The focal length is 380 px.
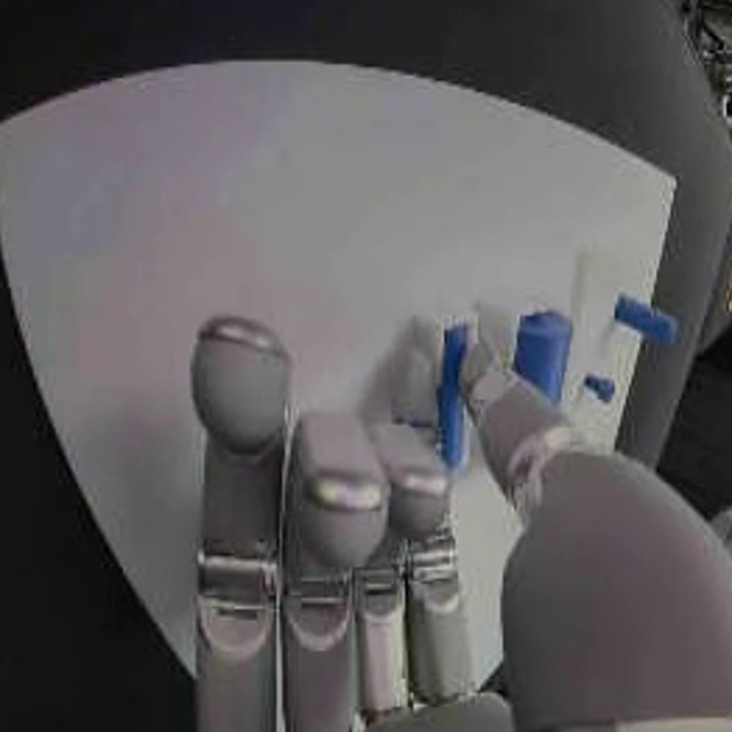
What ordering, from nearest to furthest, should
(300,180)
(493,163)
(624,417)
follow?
(300,180) → (493,163) → (624,417)

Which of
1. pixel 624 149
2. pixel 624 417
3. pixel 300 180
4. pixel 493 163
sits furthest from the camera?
pixel 624 417

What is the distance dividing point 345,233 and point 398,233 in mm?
19

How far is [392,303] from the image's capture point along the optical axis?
0.133 m

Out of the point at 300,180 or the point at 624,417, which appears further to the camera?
the point at 624,417

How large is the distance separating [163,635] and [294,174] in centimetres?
12.6

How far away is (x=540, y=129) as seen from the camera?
0.148m

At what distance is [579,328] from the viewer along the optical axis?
0.664 feet

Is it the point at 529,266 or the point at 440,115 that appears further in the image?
the point at 529,266

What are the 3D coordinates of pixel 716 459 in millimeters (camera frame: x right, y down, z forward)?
(1595, 260, 1186)

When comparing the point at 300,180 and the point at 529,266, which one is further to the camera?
the point at 529,266

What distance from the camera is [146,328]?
0.093 metres

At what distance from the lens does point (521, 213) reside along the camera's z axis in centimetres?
15.4

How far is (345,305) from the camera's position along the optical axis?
0.123 meters

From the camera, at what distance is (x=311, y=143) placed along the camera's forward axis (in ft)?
0.341

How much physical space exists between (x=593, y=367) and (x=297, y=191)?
0.220 meters

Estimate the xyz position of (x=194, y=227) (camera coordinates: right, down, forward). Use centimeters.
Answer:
(-4.4, -2.9, 9.4)

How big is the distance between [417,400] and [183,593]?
10.4 centimetres

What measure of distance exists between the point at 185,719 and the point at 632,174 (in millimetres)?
345

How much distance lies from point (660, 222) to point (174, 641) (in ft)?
1.259

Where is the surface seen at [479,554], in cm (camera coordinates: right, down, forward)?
(6.9, 9.3, 21.1)

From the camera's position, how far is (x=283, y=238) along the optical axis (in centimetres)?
10.7

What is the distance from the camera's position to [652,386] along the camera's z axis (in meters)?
0.379
